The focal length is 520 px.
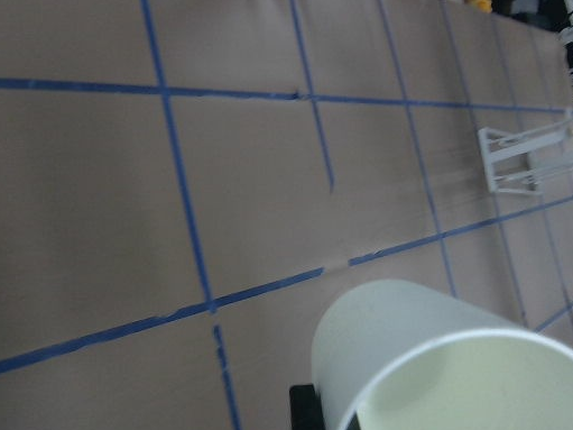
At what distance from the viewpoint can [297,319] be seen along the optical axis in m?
0.633

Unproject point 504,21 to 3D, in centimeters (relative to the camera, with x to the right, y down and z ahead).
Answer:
(54.2, -48.1, 131.9)

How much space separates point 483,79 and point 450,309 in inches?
44.85

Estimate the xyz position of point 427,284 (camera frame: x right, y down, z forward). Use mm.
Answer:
(228, 112, 839)

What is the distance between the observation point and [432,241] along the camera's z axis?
34.56 inches

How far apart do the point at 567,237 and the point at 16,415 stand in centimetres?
128.5

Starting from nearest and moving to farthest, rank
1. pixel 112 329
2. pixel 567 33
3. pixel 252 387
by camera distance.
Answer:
1. pixel 112 329
2. pixel 252 387
3. pixel 567 33

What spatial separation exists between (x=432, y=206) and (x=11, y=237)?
26.48 inches

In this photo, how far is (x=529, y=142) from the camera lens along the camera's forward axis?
3.295 ft

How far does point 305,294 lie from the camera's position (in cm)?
65.1

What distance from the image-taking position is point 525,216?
3.793ft

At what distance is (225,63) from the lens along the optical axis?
652 mm

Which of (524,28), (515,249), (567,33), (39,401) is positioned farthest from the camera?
(567,33)

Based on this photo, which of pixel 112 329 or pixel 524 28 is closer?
pixel 112 329

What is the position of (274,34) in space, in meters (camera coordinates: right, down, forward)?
(-0.017, -0.249, 0.724)

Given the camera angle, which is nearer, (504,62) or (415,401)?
(415,401)

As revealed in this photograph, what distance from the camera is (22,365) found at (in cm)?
41.8

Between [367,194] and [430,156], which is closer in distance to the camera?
[367,194]

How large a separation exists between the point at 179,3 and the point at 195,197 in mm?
237

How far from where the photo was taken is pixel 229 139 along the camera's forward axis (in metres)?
0.625

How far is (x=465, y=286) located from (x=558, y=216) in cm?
52.8

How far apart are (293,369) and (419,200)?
0.403 metres

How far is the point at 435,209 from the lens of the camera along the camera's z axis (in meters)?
0.905
